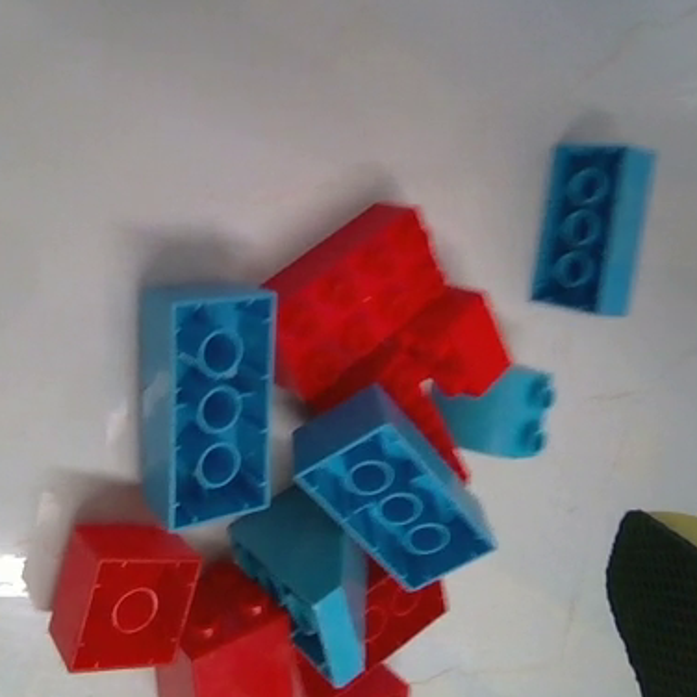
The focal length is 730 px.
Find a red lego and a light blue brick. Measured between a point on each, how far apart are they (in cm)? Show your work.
Red lego: at (128, 575), depth ≈ 19.1 cm
Light blue brick: at (206, 338), depth ≈ 19.2 cm
Difference across the image ≈ 6.6 cm
Depth difference = 19.2 - 19.1 = 0.1 cm
Distance = sqrt(difference across the image^2 + depth difference^2) = sqrt(6.6^2 + 0.1^2) = 6.6 cm
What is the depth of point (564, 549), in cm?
33.5
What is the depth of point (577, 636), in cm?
35.2
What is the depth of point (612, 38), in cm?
29.6
